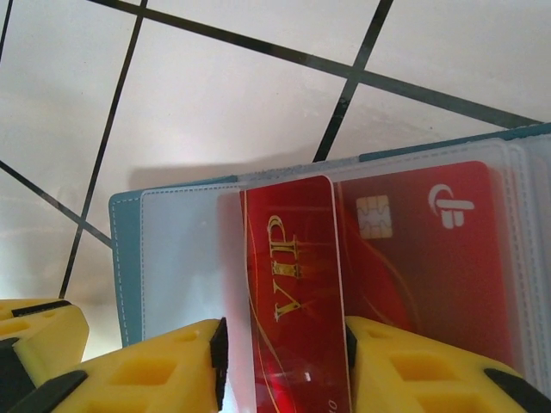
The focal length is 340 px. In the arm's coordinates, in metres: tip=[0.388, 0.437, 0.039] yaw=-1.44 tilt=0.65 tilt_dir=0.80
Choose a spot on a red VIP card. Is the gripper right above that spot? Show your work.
Red VIP card: pixel (299, 344)
Spot straight below the gripper: (282, 335)
Offset right in the image ≈ 0.007 m
Offset up in the image ≈ 0.000 m
Image right, in the arm's axes = (cos(yaw), sin(yaw)) = (cos(-1.44), sin(-1.44)) = (0.130, -0.991)
Image up, in the arm's axes = (-sin(yaw), cos(yaw)) = (0.991, 0.130)
Move = offset right · image right + offset up · image up = 0.007 · (0.130, -0.991) + 0.000 · (0.991, 0.130) = (0.001, -0.007) m
Target = tip + move = (0.388, 0.437) + (0.001, -0.007) = (0.389, 0.430) m
Length of the move = √(0.001² + (-0.007)²) = 0.007 m
Lined up (within 0.02 m)? 0.007 < 0.02, so yes
